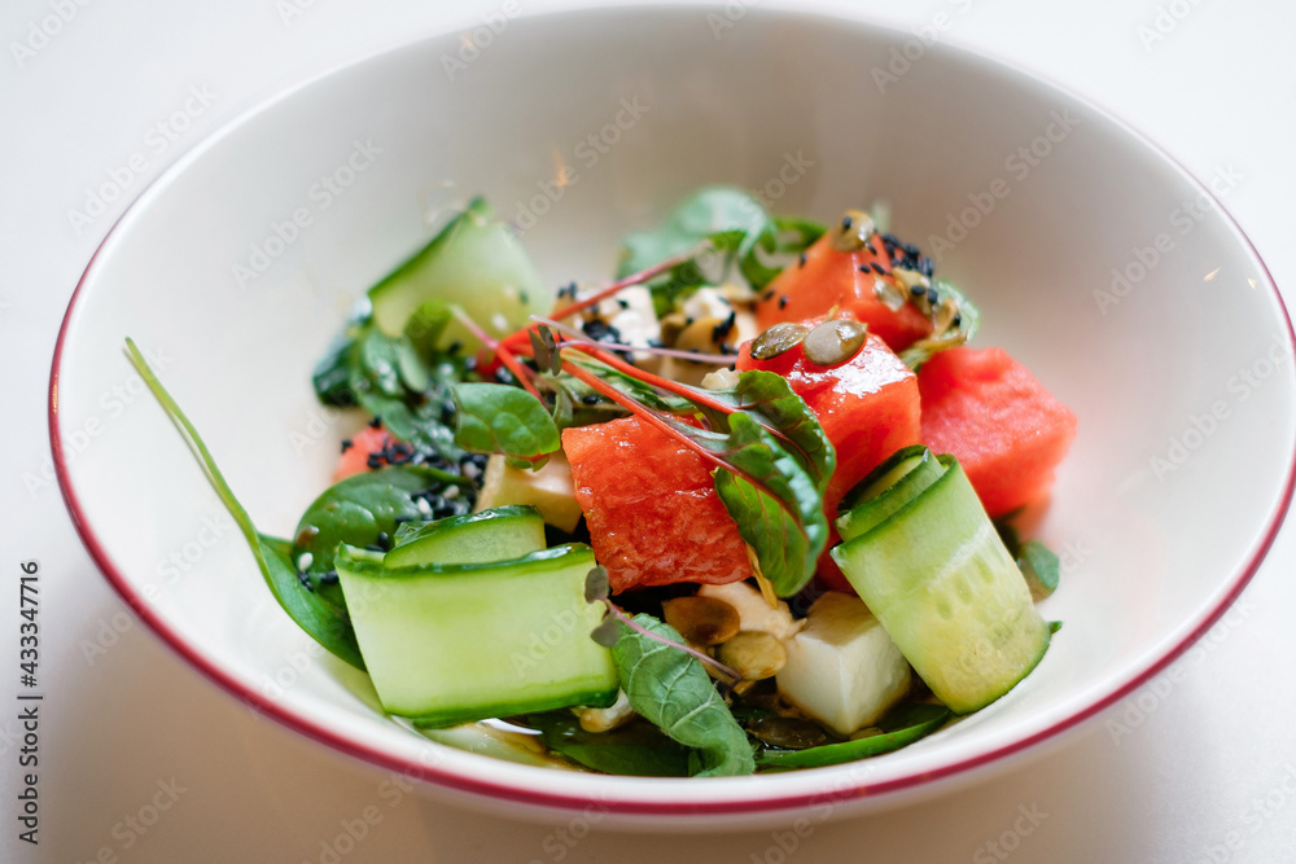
- How wide is the red watermelon piece at x=852, y=416, for grasping purposes in mm? Reply in plain English.
- Around 31 millimetres across.
- Give an estimate of the overall length of the rolled cucumber slice at x=480, y=634. [mm] Reply in plain English.
- It measures roughly 40 millimetres.
- Between the microgreen sprout at x=621, y=618 and the red watermelon piece at x=852, y=416, how far is it in mm? Reply in plain English.
- Around 51 millimetres.
